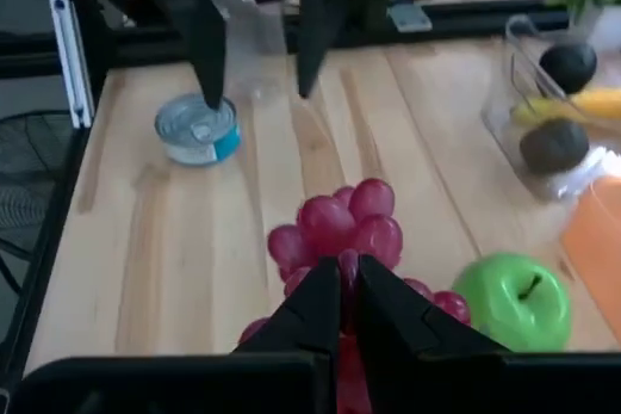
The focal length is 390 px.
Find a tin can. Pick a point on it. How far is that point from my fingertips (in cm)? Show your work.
Where the fingertips would meet: at (354, 276), depth ≈ 10.9 cm
Tin can: at (197, 129), depth ≈ 39.9 cm
Ahead = object depth - fingertip depth = 39.9 - 10.9 = 29.0 cm
Right of the fingertips ≈ -13.3 cm
Down from the fingertips ≈ -10.1 cm
Total distance = sqrt(ahead^2 + right^2 + down^2) = sqrt(29.0^2 + (-13.3)^2 + (-10.1)^2) = 33.5 cm
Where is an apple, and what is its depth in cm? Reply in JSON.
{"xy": [513, 291], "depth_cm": 25.6}
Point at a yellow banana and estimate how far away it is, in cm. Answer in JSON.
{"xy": [610, 104], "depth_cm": 41.9}
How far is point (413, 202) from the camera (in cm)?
38.2
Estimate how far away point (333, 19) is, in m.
0.208
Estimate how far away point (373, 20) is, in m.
0.526
